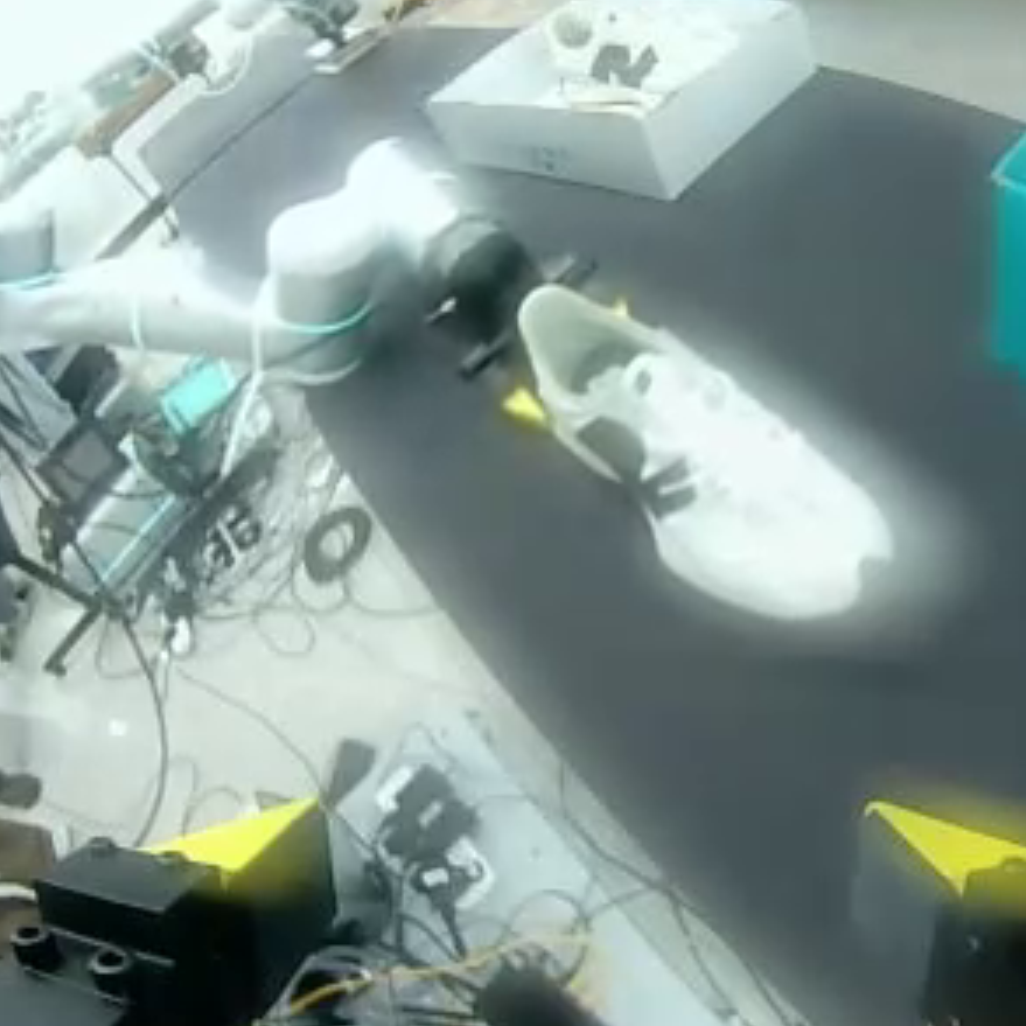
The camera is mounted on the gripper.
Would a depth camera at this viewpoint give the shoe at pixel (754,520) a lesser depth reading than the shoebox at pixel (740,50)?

yes

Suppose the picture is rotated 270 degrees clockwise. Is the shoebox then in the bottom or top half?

top

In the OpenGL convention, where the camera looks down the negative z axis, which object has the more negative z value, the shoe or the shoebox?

the shoebox

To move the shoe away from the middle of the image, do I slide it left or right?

right

